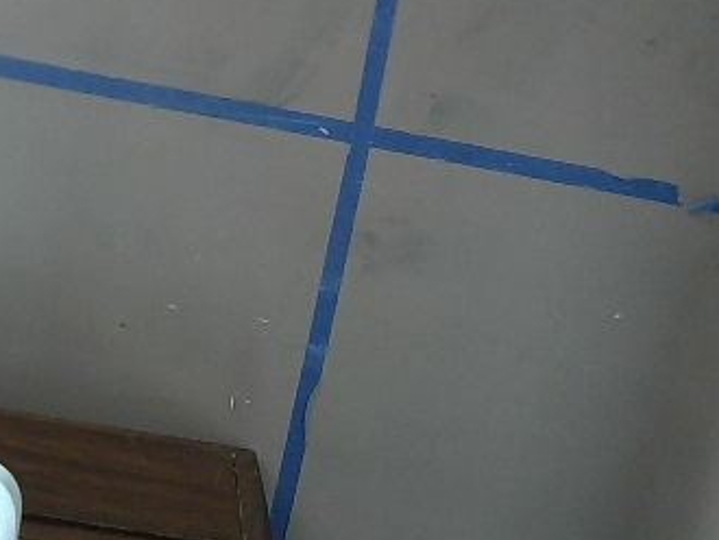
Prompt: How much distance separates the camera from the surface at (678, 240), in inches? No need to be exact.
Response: It's roughly 20 inches from the lens.

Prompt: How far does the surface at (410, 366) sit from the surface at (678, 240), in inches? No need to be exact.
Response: It's about 6 inches.

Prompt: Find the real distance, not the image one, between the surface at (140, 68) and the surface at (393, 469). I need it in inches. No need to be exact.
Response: I get 9 inches.

